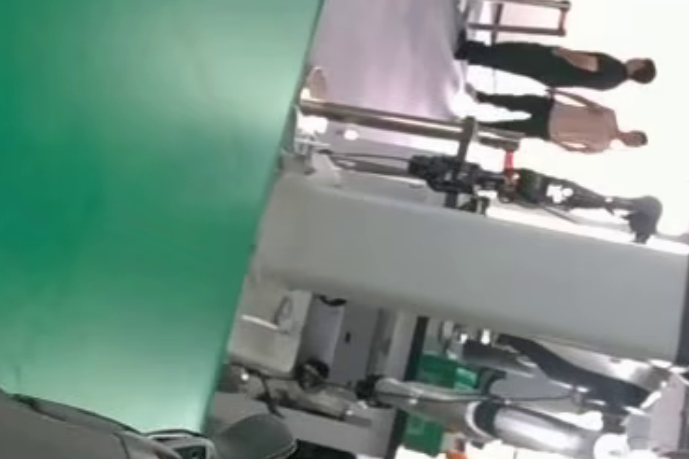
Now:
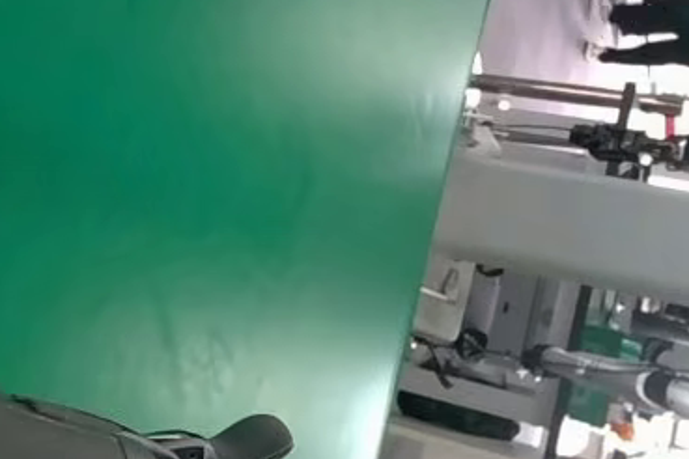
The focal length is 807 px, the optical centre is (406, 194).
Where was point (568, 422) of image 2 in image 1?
[403, 453]
